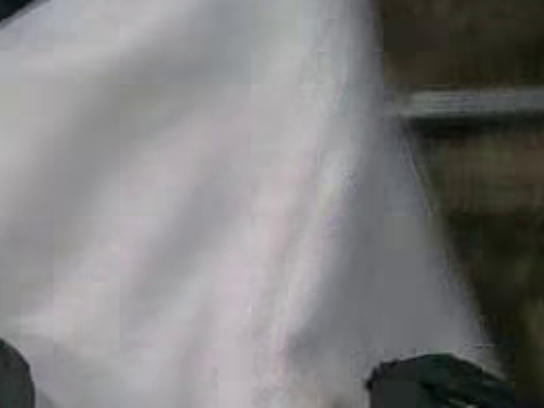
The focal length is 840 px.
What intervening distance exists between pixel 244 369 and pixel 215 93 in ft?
0.149

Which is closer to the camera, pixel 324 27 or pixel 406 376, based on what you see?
pixel 406 376

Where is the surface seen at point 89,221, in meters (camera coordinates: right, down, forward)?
(-0.026, 0.002, 0.118)

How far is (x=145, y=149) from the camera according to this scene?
0.415 feet

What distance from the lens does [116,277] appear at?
0.379 feet

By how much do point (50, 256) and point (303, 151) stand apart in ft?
0.141

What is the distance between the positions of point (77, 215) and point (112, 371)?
0.023 metres

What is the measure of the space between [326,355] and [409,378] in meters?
0.025

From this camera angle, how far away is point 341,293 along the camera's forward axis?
125 millimetres

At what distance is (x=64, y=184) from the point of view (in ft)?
0.389

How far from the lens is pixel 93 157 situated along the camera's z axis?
0.122 meters

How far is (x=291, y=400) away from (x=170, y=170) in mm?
39

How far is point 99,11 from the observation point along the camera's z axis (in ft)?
0.439

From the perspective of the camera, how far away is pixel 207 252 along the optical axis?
0.399ft

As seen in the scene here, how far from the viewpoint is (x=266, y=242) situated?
0.124 meters

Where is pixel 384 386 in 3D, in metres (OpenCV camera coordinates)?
(0.013, 0.022, 0.101)

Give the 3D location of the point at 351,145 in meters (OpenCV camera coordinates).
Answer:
(0.012, -0.009, 0.136)

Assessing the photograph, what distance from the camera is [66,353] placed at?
0.109m

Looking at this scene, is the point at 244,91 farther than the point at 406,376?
Yes
